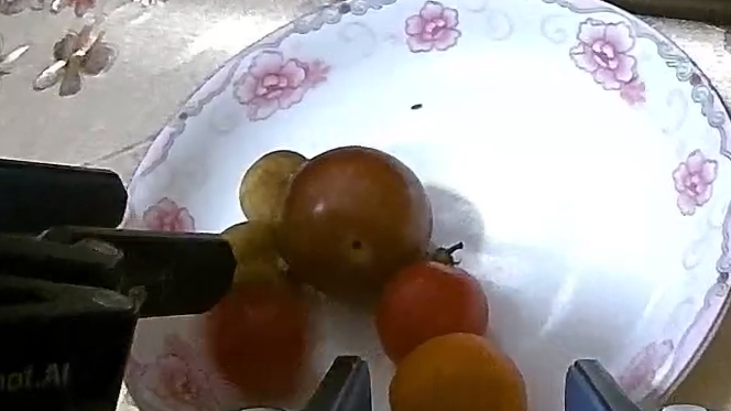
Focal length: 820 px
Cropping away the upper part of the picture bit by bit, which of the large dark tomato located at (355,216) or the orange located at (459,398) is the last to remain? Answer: The orange.
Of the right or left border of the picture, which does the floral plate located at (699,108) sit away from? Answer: Left.
